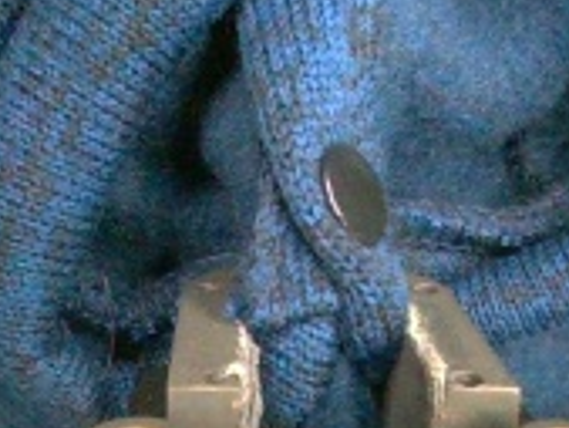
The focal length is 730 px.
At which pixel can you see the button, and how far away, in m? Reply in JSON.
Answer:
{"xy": [351, 193], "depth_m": 0.091}

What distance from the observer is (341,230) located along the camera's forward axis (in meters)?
0.088

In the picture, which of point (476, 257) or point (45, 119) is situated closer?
point (45, 119)

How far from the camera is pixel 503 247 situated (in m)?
0.106

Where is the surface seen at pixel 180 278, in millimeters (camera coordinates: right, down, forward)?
(-15, 9, 101)

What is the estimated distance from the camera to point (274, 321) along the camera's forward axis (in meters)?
0.086

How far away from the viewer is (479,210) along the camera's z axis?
0.352ft

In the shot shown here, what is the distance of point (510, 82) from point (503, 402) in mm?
48

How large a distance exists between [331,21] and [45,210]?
0.134 feet

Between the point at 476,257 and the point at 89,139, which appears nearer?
the point at 89,139

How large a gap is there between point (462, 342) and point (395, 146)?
0.030 m

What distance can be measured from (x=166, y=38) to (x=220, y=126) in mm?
16

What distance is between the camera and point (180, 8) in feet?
0.277

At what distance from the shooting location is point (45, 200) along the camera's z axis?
3.38 inches

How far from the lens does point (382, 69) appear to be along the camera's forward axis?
9.6 centimetres

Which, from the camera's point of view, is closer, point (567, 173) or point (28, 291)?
point (28, 291)

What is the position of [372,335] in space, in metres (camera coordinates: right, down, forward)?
(0.010, 0.015, 0.088)

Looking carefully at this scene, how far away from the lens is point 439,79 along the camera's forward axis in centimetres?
10.1
